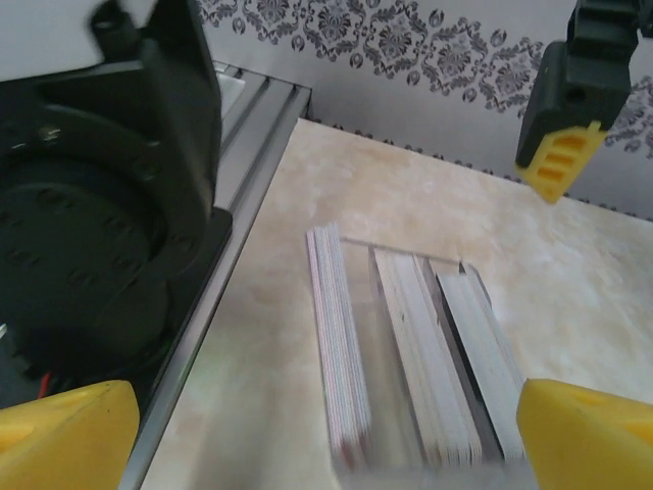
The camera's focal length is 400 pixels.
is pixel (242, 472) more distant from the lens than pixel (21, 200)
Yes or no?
yes

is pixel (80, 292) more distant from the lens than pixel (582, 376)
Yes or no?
no

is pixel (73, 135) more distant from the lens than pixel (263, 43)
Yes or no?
no

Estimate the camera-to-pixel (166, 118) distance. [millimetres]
87 millimetres

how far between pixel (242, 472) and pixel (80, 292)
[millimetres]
106 millimetres

